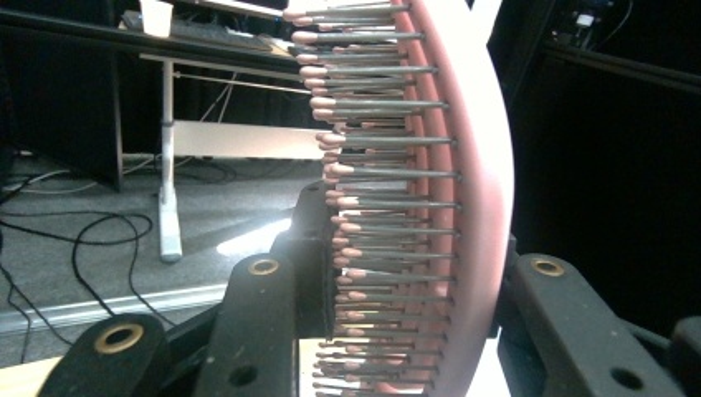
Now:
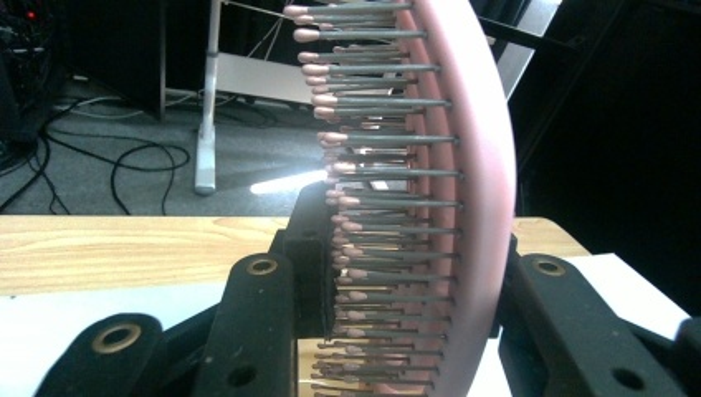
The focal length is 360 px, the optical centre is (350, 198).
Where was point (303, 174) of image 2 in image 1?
[268, 226]
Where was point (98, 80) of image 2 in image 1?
[47, 155]
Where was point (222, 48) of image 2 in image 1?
[176, 116]
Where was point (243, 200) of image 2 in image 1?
[212, 262]
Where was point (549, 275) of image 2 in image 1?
on the gripper
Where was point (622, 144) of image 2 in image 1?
[550, 174]
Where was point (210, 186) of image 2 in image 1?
[177, 252]
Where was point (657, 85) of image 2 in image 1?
[568, 123]
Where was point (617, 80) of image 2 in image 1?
[537, 119]
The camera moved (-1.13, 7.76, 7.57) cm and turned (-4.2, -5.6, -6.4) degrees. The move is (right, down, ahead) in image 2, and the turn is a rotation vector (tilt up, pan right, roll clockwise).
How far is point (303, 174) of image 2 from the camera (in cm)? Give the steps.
Same point in image 1: (268, 226)
Lens distortion: small
Corrected for the turn = (268, 226) rotated by (4.2, 5.6, 6.4) degrees = (303, 192)
Disparity in y = 192 - 174 = 18 px
Pixels from centre = 192 - 198 = -6 px
Depth = (focal length * move down - pixels from centre * move ahead) / disparity = (360 * 7.76 - (-6) * 7.57) / 18 = (2793.6 - (-45.42)) / 18 = 2839.02 / 18 = 157.7 cm
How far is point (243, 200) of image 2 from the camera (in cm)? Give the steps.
Same point in image 1: (212, 262)
Lens distortion: small
Corrected for the turn = (212, 262) rotated by (4.2, 5.6, 6.4) degrees = (247, 220)
Disparity in y = 220 - 200 = 20 px
Pixels from centre = 220 - 198 = 22 px
Depth = (focal length * move down - pixels from centre * move ahead) / disparity = (360 * 7.76 - 22 * 7.57) / 20 = (2793.6 - 166.54) / 20 = 2627.06 / 20 = 131.4 cm
